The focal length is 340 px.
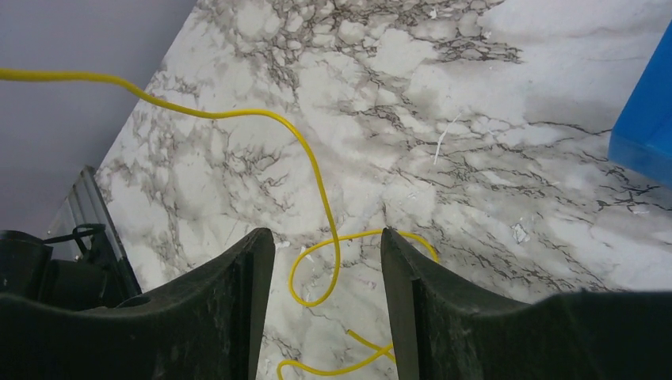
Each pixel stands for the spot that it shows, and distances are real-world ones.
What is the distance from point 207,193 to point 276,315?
174 millimetres

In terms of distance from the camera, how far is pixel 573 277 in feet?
0.582

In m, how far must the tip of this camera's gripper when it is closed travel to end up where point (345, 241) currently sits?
0.116

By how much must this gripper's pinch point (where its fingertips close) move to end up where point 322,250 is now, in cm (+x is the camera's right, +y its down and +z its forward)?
(-0.7, 2.7, 12.3)

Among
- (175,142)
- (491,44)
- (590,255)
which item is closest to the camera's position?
(590,255)

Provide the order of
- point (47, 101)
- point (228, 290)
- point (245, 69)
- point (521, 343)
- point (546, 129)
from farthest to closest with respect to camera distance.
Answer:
point (47, 101) → point (245, 69) → point (546, 129) → point (228, 290) → point (521, 343)

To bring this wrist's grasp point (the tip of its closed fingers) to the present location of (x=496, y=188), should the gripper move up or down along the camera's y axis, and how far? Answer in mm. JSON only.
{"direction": "up", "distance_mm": 21}

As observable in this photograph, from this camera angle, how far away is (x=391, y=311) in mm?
116

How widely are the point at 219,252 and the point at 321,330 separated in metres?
0.145

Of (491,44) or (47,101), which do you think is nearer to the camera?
(491,44)

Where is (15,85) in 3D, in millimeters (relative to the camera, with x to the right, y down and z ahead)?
(-488, -162, 515)

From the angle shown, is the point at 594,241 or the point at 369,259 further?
the point at 369,259

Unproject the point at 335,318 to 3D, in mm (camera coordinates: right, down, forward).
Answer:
(-2, 91, 248)

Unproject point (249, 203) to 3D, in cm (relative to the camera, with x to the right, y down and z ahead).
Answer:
(-8.7, 1.2, 33.9)

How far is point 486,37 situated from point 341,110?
0.127m

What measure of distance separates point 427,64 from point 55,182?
0.675 meters

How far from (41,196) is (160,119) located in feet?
0.993

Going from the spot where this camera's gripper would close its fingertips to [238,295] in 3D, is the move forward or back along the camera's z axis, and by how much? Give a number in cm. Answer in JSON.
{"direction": "back", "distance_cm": 5.1}

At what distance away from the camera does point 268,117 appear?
1.195 ft

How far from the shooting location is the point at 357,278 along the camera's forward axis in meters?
0.247

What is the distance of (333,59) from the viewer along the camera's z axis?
1.093ft

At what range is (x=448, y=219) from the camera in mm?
223

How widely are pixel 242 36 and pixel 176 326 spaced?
0.457 metres

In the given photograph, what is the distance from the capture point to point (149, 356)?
0.055 metres

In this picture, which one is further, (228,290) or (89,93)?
(89,93)

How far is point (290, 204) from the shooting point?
307mm

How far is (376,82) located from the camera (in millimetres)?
294
